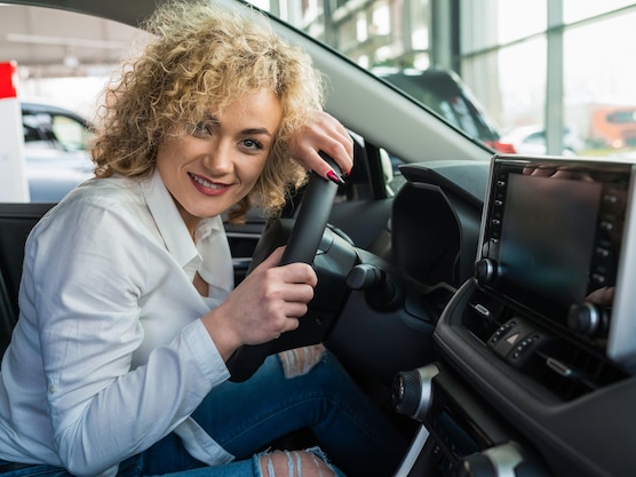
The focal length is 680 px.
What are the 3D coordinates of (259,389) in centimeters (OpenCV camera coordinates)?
(-12, 30, 133)

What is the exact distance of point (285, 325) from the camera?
98 cm

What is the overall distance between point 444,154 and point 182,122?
0.59 m

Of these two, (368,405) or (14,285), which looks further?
(14,285)

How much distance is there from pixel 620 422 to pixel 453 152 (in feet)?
2.71

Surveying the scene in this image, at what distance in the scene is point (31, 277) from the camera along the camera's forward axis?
1058mm

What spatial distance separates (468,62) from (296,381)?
8.53 metres

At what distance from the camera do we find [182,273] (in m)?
1.09

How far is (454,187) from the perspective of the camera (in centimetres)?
119

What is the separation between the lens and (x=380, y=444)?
4.44 feet

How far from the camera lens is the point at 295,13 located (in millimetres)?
12137

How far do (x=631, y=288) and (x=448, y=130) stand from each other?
30.9 inches

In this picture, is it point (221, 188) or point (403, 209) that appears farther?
point (403, 209)

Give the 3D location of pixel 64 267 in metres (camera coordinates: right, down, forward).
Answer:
(-0.36, 0.04, 0.97)

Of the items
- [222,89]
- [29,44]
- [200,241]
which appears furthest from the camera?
[29,44]

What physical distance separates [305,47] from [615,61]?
17.3ft

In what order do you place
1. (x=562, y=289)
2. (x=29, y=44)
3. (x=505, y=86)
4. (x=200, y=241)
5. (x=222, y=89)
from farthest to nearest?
(x=29, y=44), (x=505, y=86), (x=200, y=241), (x=222, y=89), (x=562, y=289)

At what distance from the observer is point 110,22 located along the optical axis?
160cm

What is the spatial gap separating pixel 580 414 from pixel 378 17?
1110 cm

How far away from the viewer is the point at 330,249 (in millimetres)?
1250

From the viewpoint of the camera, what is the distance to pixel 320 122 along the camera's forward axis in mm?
1209

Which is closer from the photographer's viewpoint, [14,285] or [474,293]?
[474,293]

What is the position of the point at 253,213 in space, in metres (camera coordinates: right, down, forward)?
(-0.20, -0.08, 2.15)
